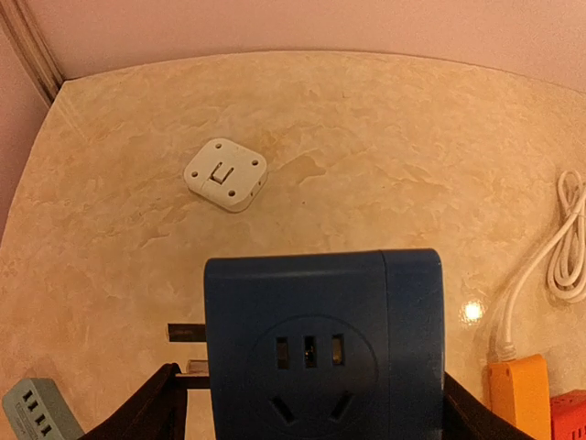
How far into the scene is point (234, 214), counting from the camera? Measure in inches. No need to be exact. That's 11 inches.
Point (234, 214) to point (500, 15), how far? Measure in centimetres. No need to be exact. 44 centimetres
